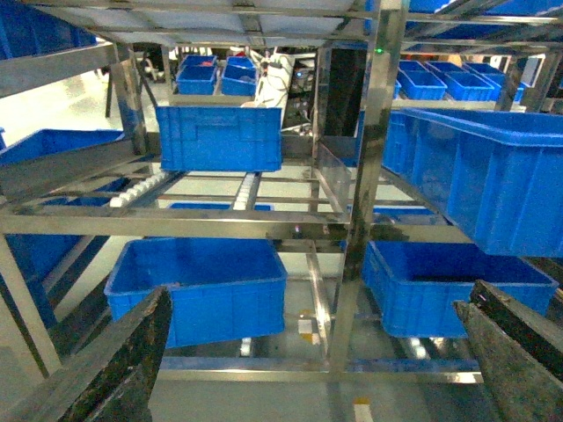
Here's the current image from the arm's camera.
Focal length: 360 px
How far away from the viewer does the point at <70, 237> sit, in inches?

Maybe 40.3 inches.

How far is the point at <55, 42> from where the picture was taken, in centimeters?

Maybe 90.4 centimeters.

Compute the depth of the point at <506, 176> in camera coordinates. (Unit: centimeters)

About 46.5 centimeters from the camera.

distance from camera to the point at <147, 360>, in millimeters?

Roughly 84 millimeters.

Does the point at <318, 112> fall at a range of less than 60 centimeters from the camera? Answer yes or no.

No

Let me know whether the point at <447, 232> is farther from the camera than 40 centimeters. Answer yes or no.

Yes

